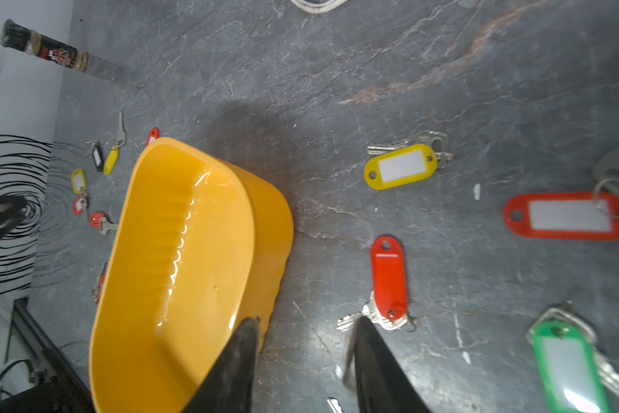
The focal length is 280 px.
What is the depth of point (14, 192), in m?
0.585
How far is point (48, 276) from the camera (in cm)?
51.7
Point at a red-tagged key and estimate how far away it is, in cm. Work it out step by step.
Location: (388, 263)
Opposite edges: (373, 279), (405, 276)
Size in pixels = sqrt((405 - 373)^2 + (279 - 276)^2) = 32 px
Actual size ≈ 2.1 cm
Depth = focal length * actual size / size in pixels = 280 * 2.1 / 32 = 18.4 cm
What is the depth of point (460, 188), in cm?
16.9
